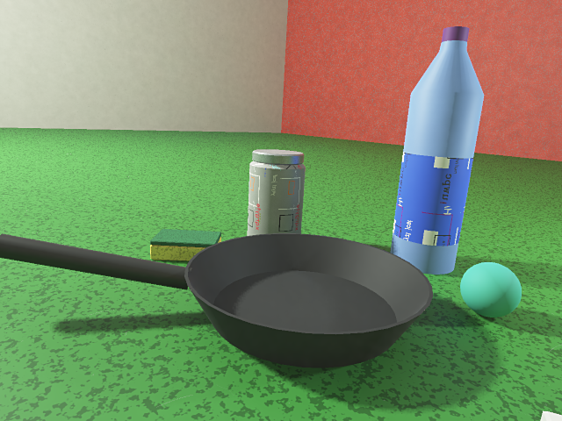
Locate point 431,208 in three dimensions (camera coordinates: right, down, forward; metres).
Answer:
(0.193, -0.003, 0.493)

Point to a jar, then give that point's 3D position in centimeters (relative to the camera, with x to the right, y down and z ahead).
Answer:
[276,192], at (-0.7, -2.5, 53.9)

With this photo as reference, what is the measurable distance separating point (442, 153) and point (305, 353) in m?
0.32

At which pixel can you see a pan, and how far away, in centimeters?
(275, 292), 42.4 centimeters

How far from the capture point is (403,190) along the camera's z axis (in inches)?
20.43

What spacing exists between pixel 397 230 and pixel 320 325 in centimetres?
22.8

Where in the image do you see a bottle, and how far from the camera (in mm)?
(438, 158), 478 mm

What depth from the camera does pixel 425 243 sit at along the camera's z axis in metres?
0.50

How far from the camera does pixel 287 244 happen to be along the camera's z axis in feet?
1.63

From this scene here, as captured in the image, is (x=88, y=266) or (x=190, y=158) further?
(x=190, y=158)

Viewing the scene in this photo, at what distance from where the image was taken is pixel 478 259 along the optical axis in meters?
0.58

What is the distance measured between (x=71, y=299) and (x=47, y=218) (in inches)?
13.29

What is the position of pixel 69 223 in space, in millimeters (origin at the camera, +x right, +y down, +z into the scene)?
(-354, 21, 644)

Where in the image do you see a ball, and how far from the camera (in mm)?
[491,289], 379 mm

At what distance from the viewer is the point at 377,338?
0.29 metres

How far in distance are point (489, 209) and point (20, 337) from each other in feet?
3.17

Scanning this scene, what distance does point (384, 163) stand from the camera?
1855 mm

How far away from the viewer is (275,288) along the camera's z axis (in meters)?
0.43

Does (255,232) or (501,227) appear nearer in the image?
(255,232)

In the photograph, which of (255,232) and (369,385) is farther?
(255,232)

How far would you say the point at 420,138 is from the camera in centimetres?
48.7
